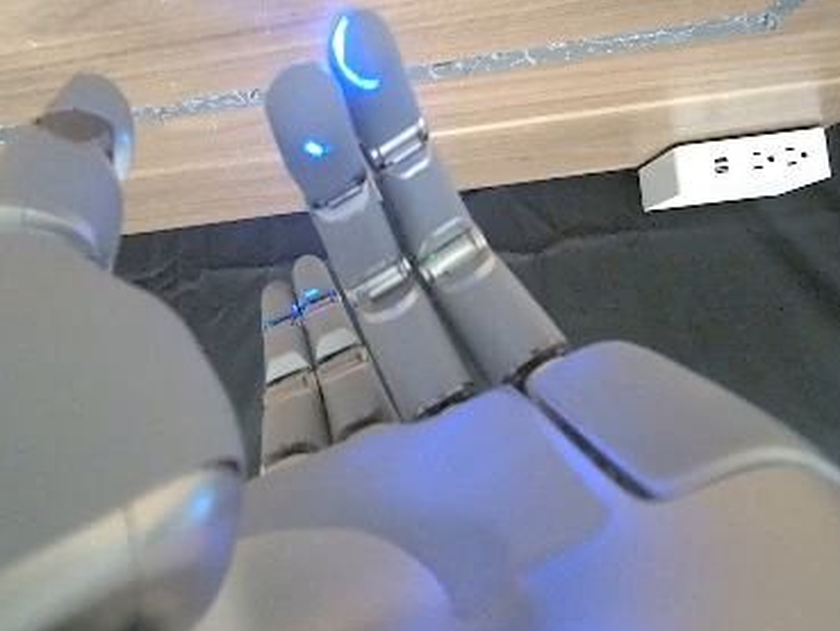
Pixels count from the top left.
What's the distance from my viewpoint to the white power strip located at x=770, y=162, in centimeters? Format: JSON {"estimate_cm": 47.0}
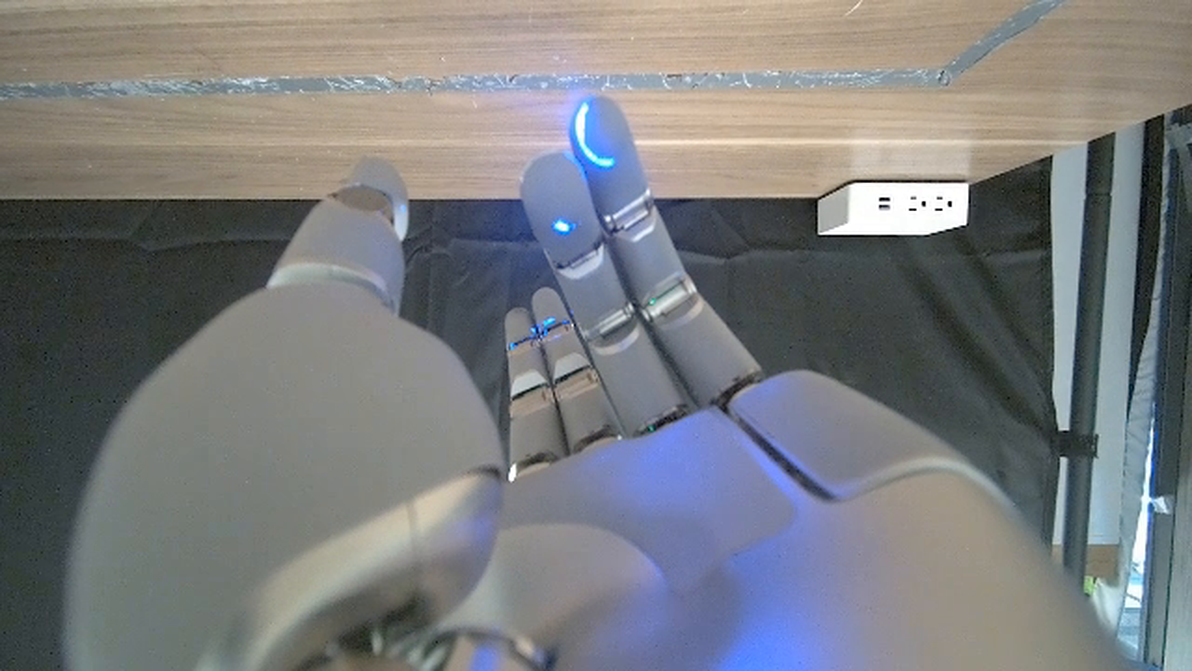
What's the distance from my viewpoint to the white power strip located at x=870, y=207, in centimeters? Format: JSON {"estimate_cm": 47.8}
